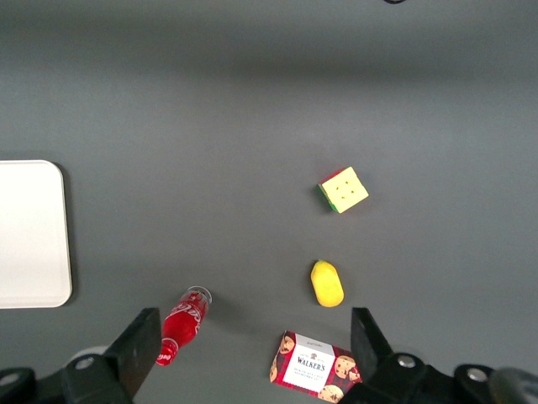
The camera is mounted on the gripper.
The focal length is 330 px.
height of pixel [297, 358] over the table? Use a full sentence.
Relative to the table, the height of pixel [297, 358] is 3.8 centimeters.
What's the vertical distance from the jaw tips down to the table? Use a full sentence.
To bring its tips level with the table, the hand must descend 43.0 centimeters.
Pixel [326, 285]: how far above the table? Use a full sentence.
Pixel [326, 285] is 4.6 centimeters above the table.
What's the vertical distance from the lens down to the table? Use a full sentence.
The lens's height over the table is 57.9 centimeters.
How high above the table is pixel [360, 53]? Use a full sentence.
Measured up from the table, pixel [360, 53] is at 0.0 centimeters.
